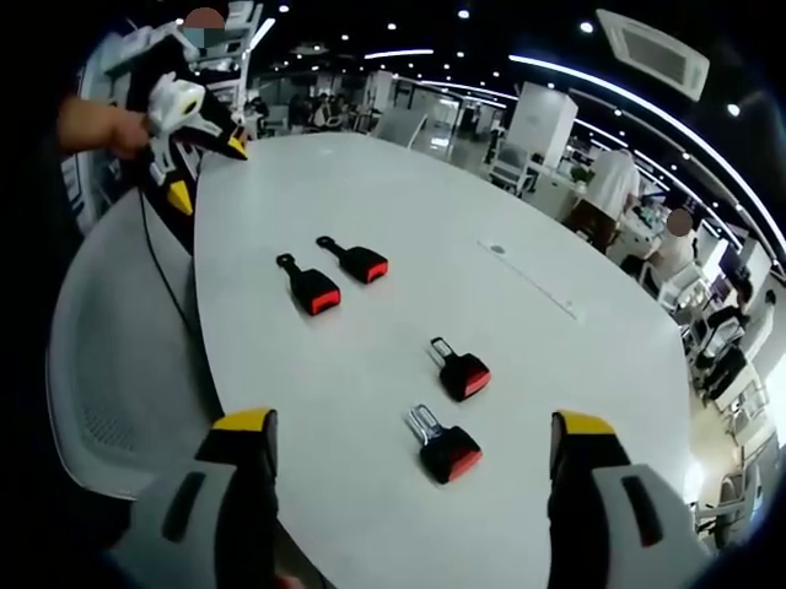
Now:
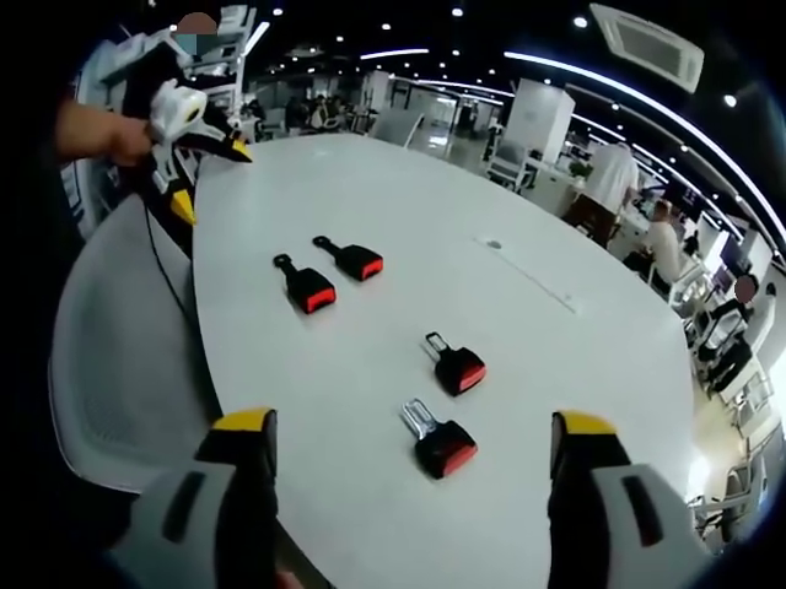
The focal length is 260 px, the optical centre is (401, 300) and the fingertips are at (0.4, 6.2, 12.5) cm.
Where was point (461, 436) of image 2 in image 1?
[466, 441]
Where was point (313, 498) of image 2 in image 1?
[316, 500]
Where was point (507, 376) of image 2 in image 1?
[511, 380]
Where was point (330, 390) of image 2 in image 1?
[335, 394]
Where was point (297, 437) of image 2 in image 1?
[300, 440]
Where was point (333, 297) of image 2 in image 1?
[338, 299]
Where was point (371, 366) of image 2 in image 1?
[376, 370]
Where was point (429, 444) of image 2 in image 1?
[435, 450]
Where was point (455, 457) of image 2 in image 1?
[460, 462]
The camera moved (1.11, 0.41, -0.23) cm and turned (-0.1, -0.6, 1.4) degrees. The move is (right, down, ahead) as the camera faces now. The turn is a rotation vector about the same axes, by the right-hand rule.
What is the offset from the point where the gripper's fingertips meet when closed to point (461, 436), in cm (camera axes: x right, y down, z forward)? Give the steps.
In image 1: (466, 441)
Lens distortion: too large to triangulate
Depth ≈ 22.3 cm
Right of the camera ≈ 5.8 cm
Down from the camera ≈ 13.2 cm
Offset = (right, down, depth) - fingertips = (5.8, 13.2, 22.3) - (0.4, 6.2, 12.5) = (5.4, 7.0, 9.8) cm
Would the fingertips close on that exact spot? no
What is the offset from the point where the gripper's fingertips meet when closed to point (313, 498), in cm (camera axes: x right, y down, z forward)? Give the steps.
In image 1: (316, 500)
Lens distortion: too large to triangulate
Depth ≈ 17.5 cm
Right of the camera ≈ -7.9 cm
Down from the camera ≈ 18.0 cm
Offset = (right, down, depth) - fingertips = (-7.9, 18.0, 17.5) - (0.4, 6.2, 12.5) = (-8.3, 11.8, 5.0) cm
Would the fingertips close on that exact spot? no
